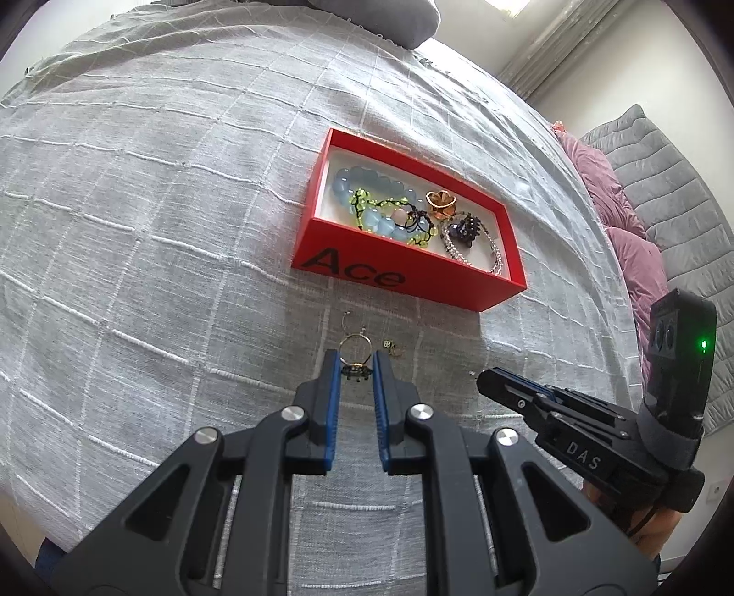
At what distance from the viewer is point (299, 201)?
0.701 ft

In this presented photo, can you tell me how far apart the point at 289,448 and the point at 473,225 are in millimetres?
201

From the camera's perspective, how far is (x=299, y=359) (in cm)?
16.9

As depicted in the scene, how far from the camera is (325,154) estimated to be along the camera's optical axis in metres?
0.170

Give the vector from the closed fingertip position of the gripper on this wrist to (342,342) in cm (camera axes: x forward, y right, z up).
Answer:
(5.2, -0.8, 0.0)

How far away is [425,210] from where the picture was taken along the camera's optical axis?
20.6 cm

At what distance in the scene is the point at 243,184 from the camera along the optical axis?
0.198m

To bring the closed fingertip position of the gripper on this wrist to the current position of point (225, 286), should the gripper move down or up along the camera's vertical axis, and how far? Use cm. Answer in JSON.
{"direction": "up", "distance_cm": 3.6}

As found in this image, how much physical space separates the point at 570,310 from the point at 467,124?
358 millimetres

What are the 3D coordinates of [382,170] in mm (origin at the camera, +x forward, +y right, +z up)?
(205, 21, 92)

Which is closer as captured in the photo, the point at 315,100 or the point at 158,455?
the point at 158,455

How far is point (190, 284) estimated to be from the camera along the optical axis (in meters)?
0.157

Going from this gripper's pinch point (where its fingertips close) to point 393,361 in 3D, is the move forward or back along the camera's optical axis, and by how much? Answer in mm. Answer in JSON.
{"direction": "forward", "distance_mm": 63}

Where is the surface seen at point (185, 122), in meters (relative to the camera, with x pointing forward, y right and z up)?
(0.197, -0.161, 0.158)

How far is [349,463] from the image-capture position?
0.153 meters

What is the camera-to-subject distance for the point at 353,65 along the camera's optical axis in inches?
14.44

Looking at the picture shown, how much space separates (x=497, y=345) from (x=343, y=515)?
0.646ft

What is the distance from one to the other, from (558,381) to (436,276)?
0.795ft

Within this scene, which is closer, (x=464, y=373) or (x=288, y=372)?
(x=288, y=372)

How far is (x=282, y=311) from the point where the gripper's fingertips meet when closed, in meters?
0.068

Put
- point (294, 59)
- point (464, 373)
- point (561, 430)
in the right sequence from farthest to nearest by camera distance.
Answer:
1. point (294, 59)
2. point (464, 373)
3. point (561, 430)

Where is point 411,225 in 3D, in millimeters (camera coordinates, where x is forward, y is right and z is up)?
(184, 38, 42)

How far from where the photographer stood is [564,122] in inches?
57.87

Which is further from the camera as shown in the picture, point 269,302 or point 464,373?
point 464,373

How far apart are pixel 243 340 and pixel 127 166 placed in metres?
0.180

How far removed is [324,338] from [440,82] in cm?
64.4

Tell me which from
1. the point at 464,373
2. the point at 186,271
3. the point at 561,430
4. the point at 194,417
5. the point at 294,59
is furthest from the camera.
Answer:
the point at 294,59
